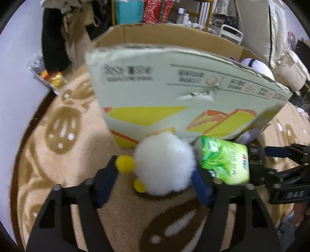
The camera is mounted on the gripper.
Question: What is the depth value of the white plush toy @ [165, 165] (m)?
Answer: It's 0.09m away.

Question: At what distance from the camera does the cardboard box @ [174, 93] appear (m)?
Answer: It's 0.07m away.

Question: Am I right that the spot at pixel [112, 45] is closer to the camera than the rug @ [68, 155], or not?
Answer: yes

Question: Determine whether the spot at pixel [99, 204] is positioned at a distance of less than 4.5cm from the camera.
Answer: no

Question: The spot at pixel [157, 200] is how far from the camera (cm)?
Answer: The spot at pixel [157, 200] sits about 11cm away.

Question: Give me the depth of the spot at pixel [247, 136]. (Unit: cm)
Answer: It's 13cm away.

